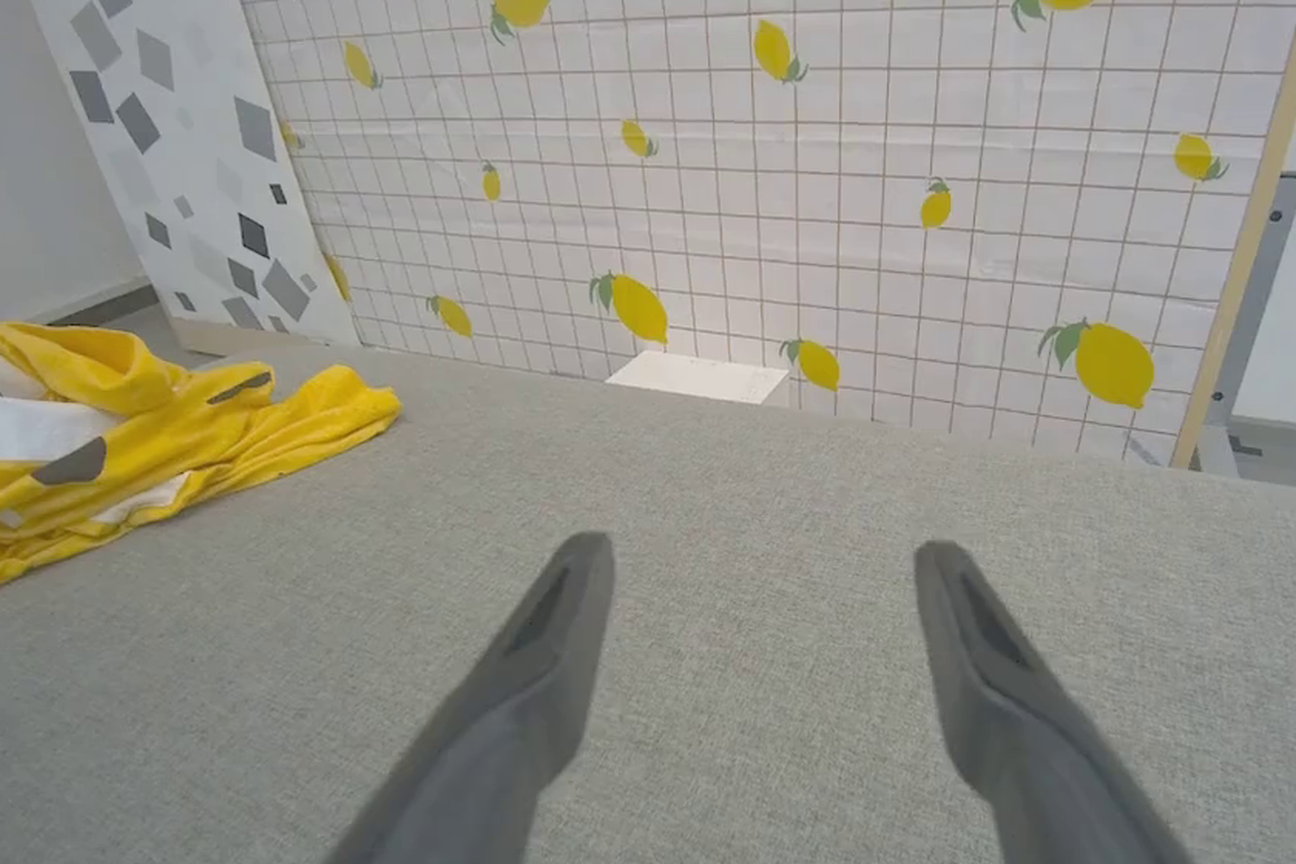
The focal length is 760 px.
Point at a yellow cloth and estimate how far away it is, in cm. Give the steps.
Pixel: (202, 431)
Opposite edges: (96, 329), (169, 516)
Size in pixels = sqrt((169 - 96)**2 + (516 - 329)**2) = 201 px
Real size ~ 9.3 cm
Depth = focal length * real size / size in pixels = 760 * 9.3 / 201 = 35.2 cm
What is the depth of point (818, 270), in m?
0.90
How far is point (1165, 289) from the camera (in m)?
0.76
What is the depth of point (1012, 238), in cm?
79.4
